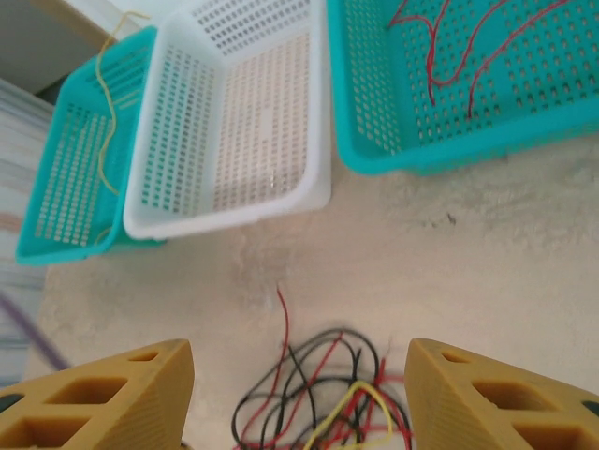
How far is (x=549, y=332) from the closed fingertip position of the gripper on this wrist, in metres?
0.274

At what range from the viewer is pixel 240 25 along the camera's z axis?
52.8 cm

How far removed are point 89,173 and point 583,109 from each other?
710mm

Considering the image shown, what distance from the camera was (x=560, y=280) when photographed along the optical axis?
0.941 feet

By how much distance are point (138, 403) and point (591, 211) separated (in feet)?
1.135

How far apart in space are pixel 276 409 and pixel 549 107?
0.388 meters

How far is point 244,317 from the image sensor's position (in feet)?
1.434

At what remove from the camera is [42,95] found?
3.110 metres

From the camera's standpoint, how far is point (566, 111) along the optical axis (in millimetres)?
222

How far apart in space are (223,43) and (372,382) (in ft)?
1.660

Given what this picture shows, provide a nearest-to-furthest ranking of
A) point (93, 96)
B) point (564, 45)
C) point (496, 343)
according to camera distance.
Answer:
1. point (496, 343)
2. point (564, 45)
3. point (93, 96)

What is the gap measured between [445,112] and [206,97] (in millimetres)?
351

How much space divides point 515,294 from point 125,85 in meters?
0.676

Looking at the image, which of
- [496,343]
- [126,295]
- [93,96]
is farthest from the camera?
[93,96]

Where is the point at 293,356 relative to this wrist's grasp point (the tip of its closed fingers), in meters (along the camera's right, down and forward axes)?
(-0.005, 0.106, 0.290)

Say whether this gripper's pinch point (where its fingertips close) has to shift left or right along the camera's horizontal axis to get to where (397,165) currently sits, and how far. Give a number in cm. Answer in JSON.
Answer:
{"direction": "right", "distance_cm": 7.3}

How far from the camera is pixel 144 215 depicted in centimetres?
44.6

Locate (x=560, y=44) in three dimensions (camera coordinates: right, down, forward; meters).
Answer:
(0.238, -0.161, 0.331)

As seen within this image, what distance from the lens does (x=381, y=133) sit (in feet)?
1.142

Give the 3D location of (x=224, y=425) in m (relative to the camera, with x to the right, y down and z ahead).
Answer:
(-0.082, 0.226, 0.410)

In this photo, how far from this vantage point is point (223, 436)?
0.407 meters

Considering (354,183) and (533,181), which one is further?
(354,183)

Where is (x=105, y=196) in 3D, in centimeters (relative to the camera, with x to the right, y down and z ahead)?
(-34.9, -4.8, 66.7)

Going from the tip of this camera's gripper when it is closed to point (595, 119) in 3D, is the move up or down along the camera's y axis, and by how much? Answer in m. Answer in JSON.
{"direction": "up", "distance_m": 0.094}

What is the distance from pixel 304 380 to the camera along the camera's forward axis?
1.213 ft

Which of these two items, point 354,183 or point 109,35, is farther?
point 109,35

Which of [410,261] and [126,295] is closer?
[410,261]
